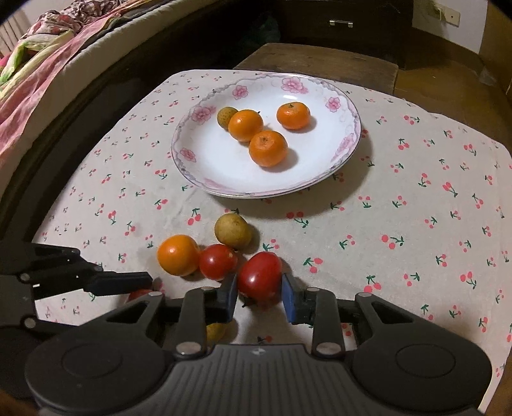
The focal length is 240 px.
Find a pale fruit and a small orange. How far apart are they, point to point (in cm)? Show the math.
Pale fruit: at (233, 231), depth ≈ 17.8 cm
Small orange: at (269, 146), depth ≈ 19.8 cm
Gap across the image ≈ 7.7 cm
Depth gap = 19.8 - 17.8 = 2.0 cm
Distance = sqrt(gap across the image^2 + depth gap^2) = sqrt(7.7^2 + 2.0^2) = 8.0 cm
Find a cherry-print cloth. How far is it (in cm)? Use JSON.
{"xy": [411, 224], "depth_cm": 17.3}
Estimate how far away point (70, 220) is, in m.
0.257
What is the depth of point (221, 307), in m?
0.099
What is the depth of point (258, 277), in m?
0.142
